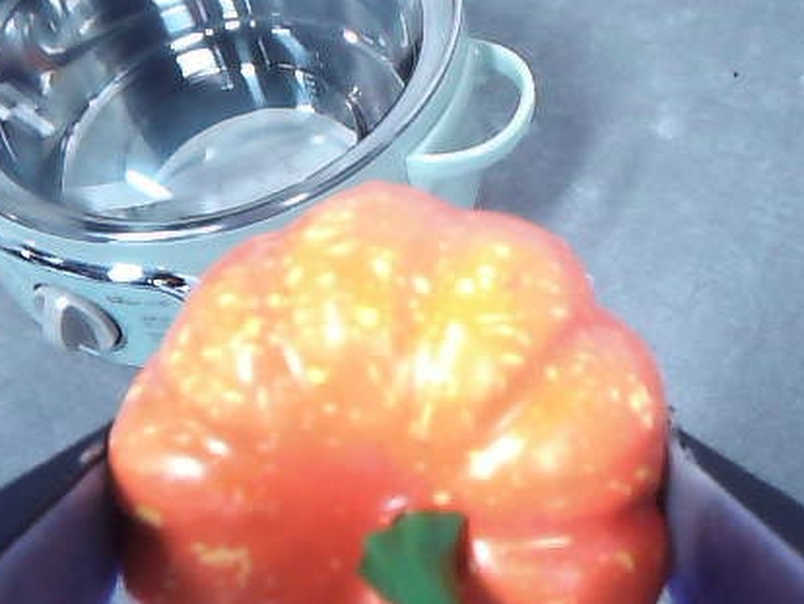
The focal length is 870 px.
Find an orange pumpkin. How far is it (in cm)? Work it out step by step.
Position in the image: (397, 432)
Edge pixels: (109, 457), (663, 457)
Size in the image = 663 - 109 = 554 px
True size ~ 6.5 cm
Distance = focal length * true size / size in the image = 870 * 6.5 / 554 = 10.2 cm
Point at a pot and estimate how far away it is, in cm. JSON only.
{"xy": [30, 268], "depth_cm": 35.8}
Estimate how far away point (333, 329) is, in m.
0.101
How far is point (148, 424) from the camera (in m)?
0.102
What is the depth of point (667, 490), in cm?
10.8
